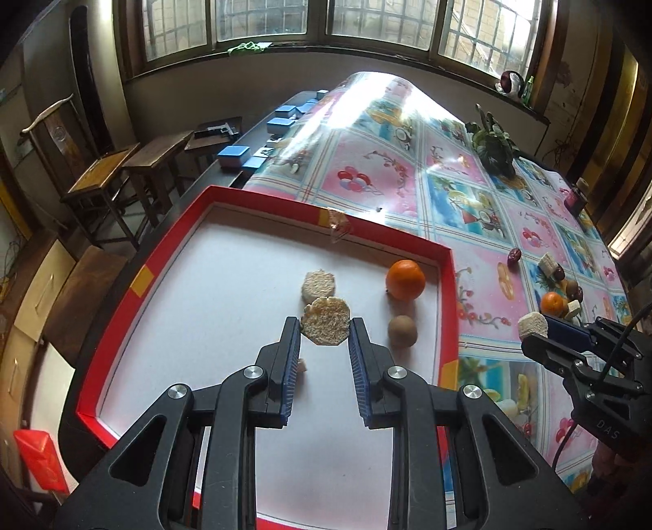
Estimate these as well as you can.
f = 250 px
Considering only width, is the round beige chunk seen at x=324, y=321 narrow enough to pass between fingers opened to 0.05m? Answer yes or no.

yes

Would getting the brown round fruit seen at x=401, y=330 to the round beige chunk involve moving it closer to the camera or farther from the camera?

closer

